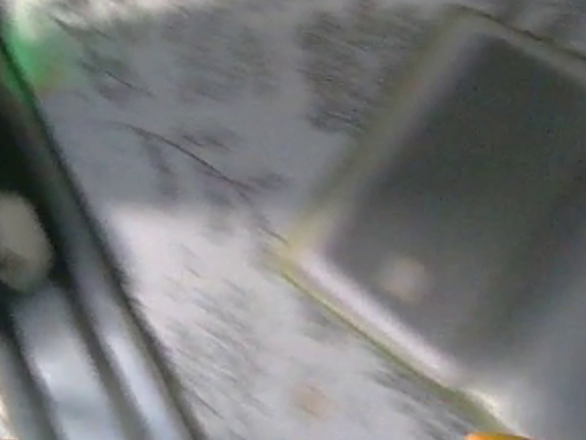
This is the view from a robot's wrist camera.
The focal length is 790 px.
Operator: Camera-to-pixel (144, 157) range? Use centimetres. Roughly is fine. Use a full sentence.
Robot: In camera coordinates, pixel (144, 157) has a depth of 29 cm.
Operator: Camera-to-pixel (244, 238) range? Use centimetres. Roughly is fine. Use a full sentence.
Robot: In camera coordinates, pixel (244, 238) has a depth of 27 cm.
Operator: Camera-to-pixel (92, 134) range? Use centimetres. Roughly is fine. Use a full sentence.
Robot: In camera coordinates, pixel (92, 134) has a depth of 30 cm.
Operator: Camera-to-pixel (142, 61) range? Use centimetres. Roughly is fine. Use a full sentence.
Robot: In camera coordinates, pixel (142, 61) has a depth of 30 cm.
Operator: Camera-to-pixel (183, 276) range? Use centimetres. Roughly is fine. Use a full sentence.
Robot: In camera coordinates, pixel (183, 276) has a depth of 27 cm.
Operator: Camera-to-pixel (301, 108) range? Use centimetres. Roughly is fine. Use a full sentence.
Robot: In camera coordinates, pixel (301, 108) has a depth of 27 cm.
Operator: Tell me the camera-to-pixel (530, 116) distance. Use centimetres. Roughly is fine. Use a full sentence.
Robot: Measured from the camera, pixel (530, 116) is 24 cm away.
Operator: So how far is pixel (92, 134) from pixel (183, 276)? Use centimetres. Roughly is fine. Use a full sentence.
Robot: As the crow flies, pixel (92, 134) to pixel (183, 276) is 7 cm.
